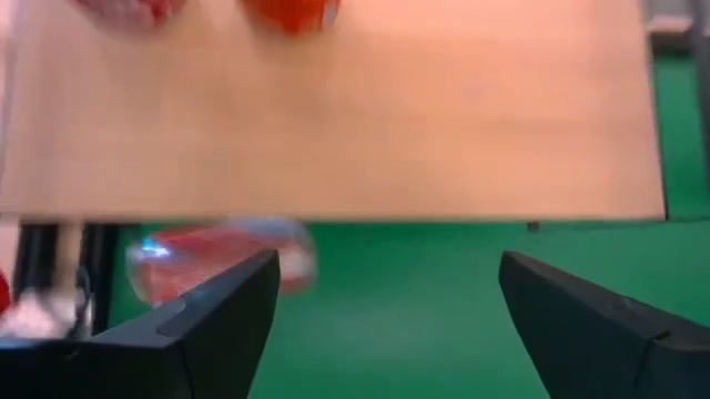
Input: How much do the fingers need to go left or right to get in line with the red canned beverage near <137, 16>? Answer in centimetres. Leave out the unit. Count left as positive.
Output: 13.9
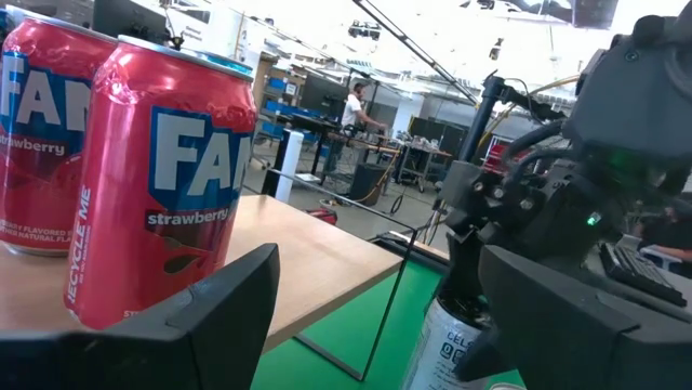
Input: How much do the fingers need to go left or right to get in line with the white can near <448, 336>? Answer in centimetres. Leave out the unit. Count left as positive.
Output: -5.9
